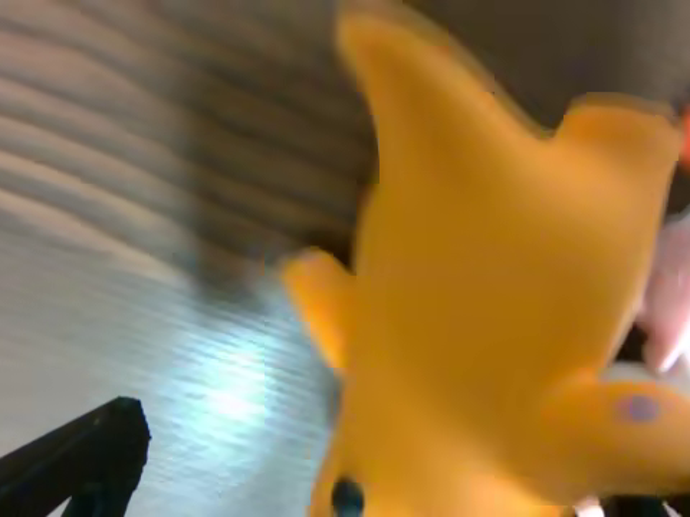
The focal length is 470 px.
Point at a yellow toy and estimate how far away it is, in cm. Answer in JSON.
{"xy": [469, 325], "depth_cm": 10.3}
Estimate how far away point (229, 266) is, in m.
0.147
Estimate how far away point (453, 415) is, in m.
0.104
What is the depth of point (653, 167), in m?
0.100
